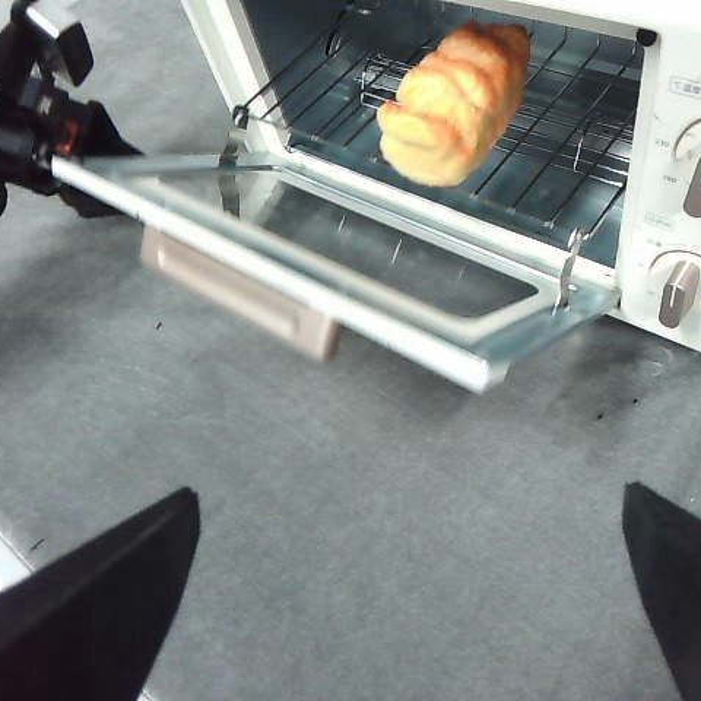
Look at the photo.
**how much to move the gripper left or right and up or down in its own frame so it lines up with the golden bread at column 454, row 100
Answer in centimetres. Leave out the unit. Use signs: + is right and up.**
[2.4, 6.8]

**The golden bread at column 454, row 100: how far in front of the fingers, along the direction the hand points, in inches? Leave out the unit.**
11.0

